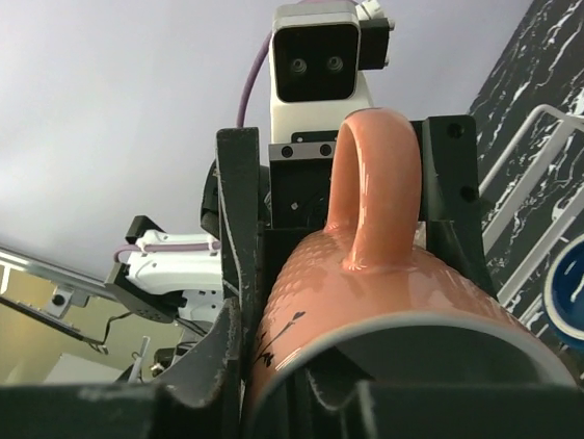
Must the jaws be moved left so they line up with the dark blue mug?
No.
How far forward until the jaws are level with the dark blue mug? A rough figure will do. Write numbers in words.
Six centimetres.
